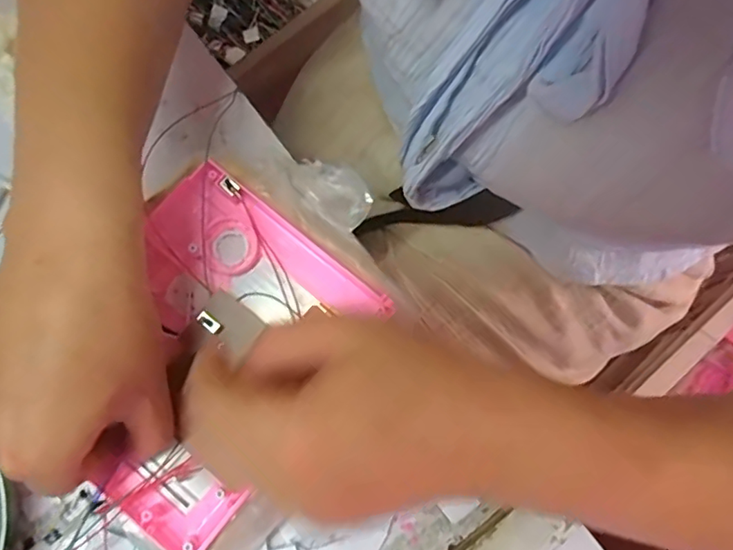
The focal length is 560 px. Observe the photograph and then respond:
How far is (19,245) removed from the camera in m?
0.205

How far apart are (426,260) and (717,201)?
19.7 centimetres

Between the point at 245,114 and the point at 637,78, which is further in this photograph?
the point at 245,114

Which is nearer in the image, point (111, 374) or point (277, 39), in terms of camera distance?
point (111, 374)

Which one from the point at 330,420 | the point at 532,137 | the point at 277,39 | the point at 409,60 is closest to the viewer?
the point at 330,420

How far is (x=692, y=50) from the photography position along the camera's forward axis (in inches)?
7.70

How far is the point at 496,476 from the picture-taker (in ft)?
0.673

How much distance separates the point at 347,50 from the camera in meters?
0.449

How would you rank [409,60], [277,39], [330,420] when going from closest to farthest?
[330,420], [409,60], [277,39]

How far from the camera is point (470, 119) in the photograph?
0.861 ft

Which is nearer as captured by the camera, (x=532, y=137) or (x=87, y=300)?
(x=87, y=300)

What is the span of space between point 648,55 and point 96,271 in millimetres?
219

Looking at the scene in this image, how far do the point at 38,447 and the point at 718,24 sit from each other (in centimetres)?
27.7

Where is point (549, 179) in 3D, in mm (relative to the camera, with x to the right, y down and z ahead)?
(87, -45, 271)

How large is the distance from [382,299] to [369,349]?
95mm

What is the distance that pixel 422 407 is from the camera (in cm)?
19.4

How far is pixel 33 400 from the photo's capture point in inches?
7.85

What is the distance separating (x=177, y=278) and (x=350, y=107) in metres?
0.214

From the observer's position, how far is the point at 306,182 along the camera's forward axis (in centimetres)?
32.0

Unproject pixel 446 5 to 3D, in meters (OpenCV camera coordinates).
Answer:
(0.035, -0.120, 0.251)

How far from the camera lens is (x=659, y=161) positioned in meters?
0.224

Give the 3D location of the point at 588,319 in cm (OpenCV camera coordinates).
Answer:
(16.1, 3.2, 41.7)

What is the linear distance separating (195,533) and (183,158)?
0.219 metres
